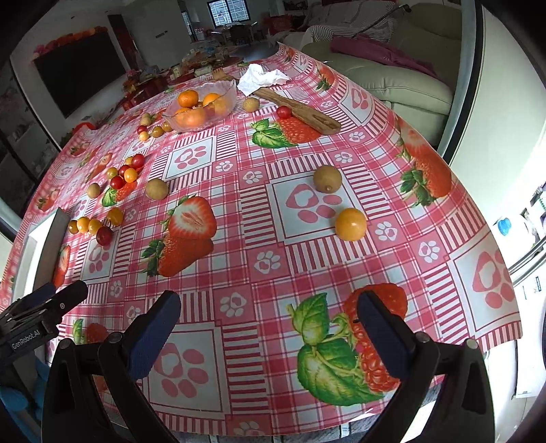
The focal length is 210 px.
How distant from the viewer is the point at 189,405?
0.337 feet

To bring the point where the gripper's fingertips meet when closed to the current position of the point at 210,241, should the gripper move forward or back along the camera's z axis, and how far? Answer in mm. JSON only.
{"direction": "forward", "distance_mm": 44}

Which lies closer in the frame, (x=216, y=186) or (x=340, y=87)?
(x=216, y=186)

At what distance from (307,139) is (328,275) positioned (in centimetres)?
16.1

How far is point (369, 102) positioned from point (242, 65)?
50.8 centimetres

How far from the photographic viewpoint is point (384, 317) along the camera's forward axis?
0.251 ft

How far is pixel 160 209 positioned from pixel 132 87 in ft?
12.300

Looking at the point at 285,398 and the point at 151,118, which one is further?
the point at 151,118

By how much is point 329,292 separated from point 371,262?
0.127 ft

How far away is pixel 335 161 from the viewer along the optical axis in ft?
0.650

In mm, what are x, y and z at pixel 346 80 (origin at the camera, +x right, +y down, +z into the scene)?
(105, -202, 210)

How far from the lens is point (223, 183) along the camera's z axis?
0.682 feet

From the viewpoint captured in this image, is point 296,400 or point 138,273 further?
point 138,273

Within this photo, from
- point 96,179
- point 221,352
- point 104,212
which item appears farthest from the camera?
point 96,179

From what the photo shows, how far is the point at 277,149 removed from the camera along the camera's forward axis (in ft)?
0.730

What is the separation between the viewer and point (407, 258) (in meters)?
0.132

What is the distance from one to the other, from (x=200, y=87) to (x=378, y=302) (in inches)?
15.92

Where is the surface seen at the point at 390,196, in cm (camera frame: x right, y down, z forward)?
(10.9, -3.3, 16.2)

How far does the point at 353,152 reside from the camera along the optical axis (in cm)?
19.9

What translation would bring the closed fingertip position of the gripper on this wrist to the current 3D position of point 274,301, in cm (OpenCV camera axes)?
(0.4, 1.0, 0.9)

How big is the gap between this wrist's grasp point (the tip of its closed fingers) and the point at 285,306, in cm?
1.8

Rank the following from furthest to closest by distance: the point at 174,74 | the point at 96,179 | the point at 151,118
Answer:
the point at 174,74 > the point at 151,118 > the point at 96,179

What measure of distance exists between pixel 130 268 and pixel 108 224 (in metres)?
0.098

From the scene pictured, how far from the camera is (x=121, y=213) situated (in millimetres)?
210

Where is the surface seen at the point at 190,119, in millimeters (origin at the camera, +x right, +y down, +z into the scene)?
(-108, -159, 249)

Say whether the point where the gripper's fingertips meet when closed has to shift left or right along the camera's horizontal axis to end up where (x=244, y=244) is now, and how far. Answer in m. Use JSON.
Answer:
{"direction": "left", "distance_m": 0.020}

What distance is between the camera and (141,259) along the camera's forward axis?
0.586 ft
